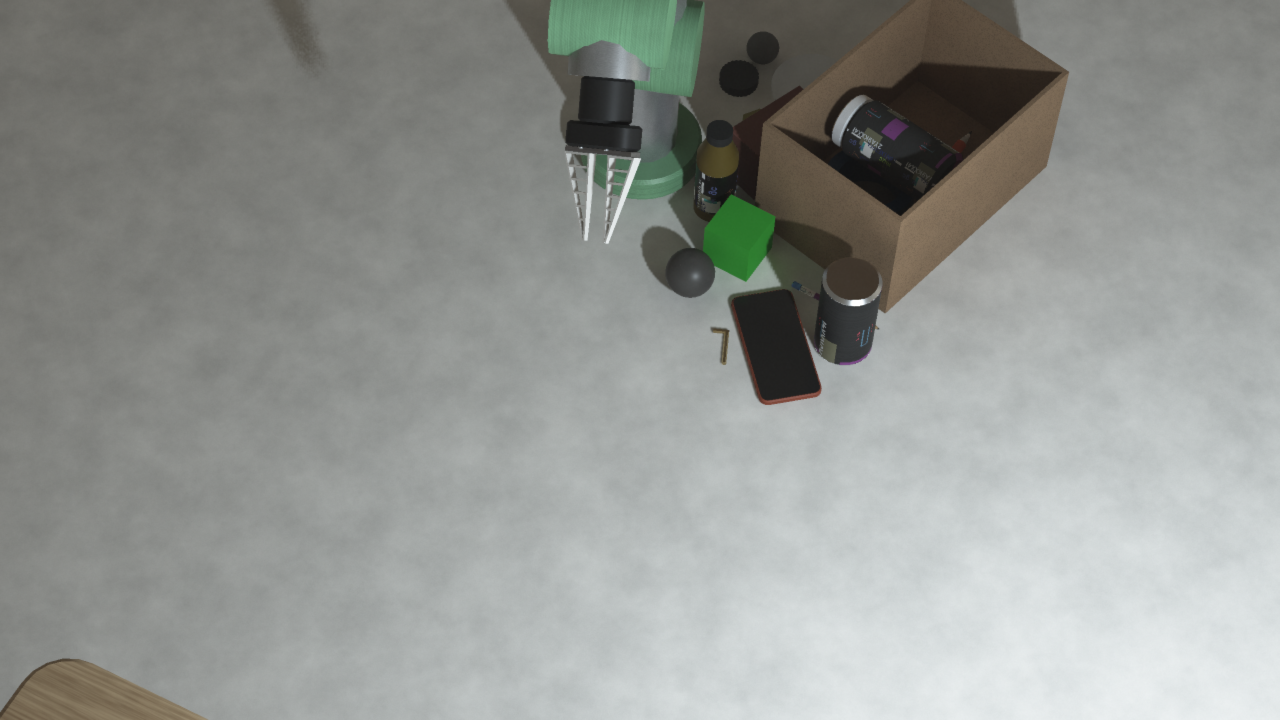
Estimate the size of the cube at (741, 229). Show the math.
True span ≈ 8.1 cm
Edge pixels: (722, 269), (754, 206)
Apparent span = √((754 - 722)² + (269 - 206)²) = 71 px
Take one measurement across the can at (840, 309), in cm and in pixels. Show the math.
True span ≈ 6.4 cm
Edge pixels: (818, 306), (876, 316)
Apparent span = √((876 - 818)² + (316 - 306)²) = 59 px
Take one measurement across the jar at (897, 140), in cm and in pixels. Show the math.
True span ≈ 6.9 cm
Edge pixels: (877, 173), (910, 122)
Apparent span = √((910 - 877)² + (173 - 122)²) = 61 px
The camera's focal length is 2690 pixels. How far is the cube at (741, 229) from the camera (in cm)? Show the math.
Distance = focal length · true span / apparent span = 2690 · 8.1 / 71 = 306.9 cm
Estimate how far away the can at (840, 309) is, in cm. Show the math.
Distance = focal length · true span / apparent span = 2690 · 6.4 / 59 = 291.8 cm
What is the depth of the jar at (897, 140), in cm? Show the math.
Distance = focal length · true span / apparent span = 2690 · 6.9 / 61 = 304.3 cm
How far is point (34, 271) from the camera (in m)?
3.061
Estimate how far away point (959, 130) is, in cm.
321.5
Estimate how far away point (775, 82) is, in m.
3.249
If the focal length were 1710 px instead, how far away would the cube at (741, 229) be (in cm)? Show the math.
Distance = focal length · true span / apparent span = 1710 · 8.1 / 71 = 195.1 cm
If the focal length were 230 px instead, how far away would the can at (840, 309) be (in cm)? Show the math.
Distance = focal length · true span / apparent span = 230 · 6.4 / 59 = 24.9 cm
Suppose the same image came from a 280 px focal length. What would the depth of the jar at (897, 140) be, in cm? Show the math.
Distance = focal length · true span / apparent span = 280 · 6.9 / 61 = 31.7 cm
